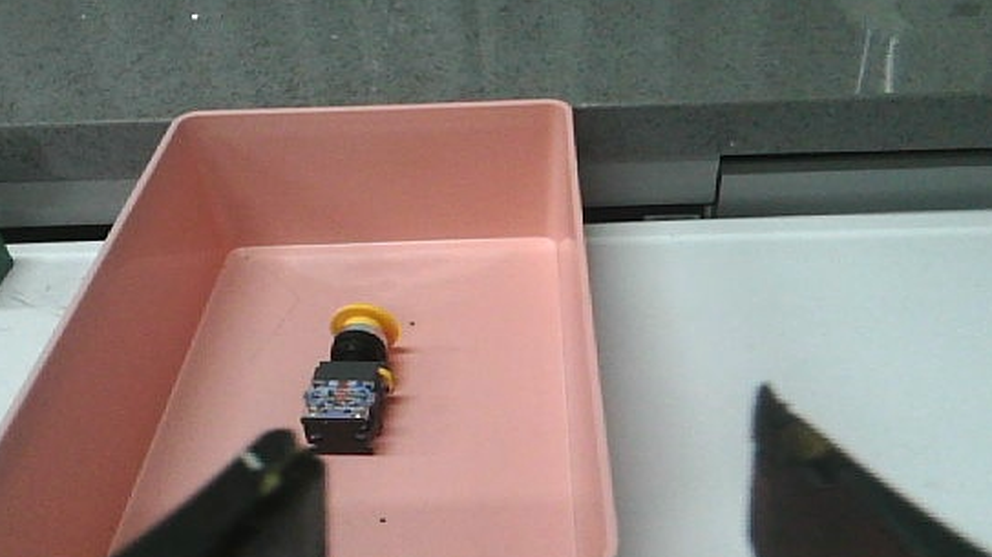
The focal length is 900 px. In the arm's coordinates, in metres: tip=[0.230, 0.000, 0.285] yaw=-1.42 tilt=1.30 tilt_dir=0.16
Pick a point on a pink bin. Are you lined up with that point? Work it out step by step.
Pink bin: at (587, 375)
Spot straight below the gripper: below the picture
Gap right in the picture ≈ 0.017 m
Gap up in the picture ≈ 0.193 m
Picture right, in the arm's axes = (cos(yaw), sin(yaw)) = (cos(-1.42), sin(-1.42)) = (0.150, -0.989)
Picture up, in the arm's axes = (-sin(yaw), cos(yaw)) = (0.989, 0.150)
Move = gap right · picture right + gap up · picture up = 0.017 · (0.150, -0.989) + 0.193 · (0.989, 0.150) = (0.193, 0.012) m
Target = tip + move = (0.230, 0.000) + (0.193, 0.012) = (0.423, 0.012) m
Distance to move = √(0.193² + 0.012²) = 0.193 m
Lined up (within 0.02 m)? 0.193 ≥ 0.02, so no
